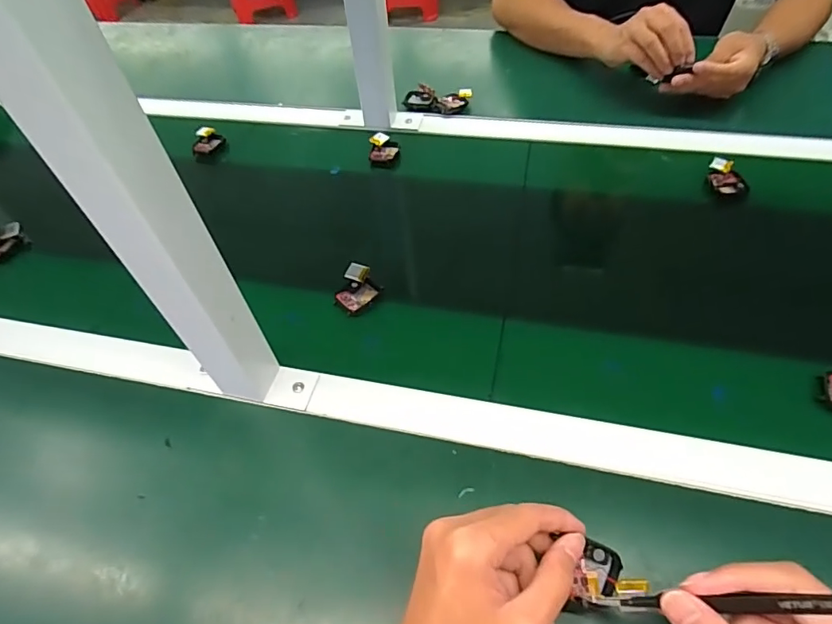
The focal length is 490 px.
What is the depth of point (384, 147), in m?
0.65
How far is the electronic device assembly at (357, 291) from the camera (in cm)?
51.0
